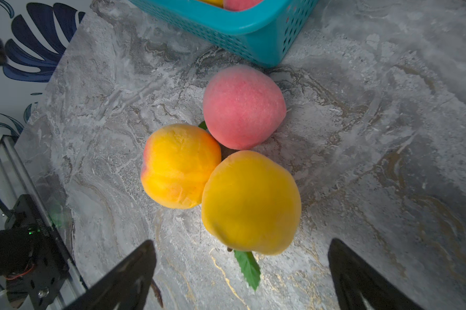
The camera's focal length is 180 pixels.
1. Find the gripper displacement, left-right and up-down in the camera view, that aligns it with the green leaf located at 250,269. Spell it out.
Four millimetres right, then forty-seven millimetres down.
2. Give the along-axis distance from the fingertip plane to the green leaf located at 250,269. Spell it out.
Nineteen millimetres.
